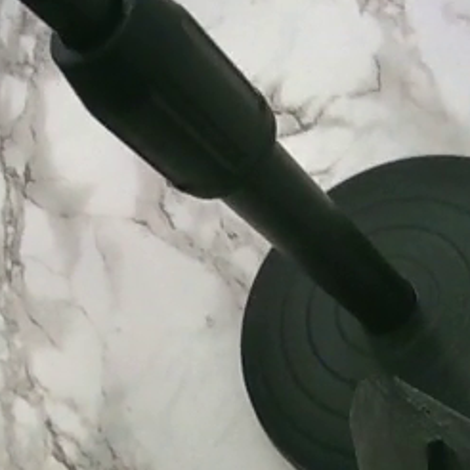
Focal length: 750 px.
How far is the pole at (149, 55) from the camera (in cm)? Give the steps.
Real span ≈ 2.3 cm
Opposite edges: (90, 110), (191, 17)
Apparent span = √((191 - 90)² + (110 - 17)²) = 137 px
Distance = focal length · real span / apparent span = 750 · 2.3 / 137 = 12.6 cm
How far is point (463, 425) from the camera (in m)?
0.11
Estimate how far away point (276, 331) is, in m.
0.24
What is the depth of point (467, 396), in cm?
19.7
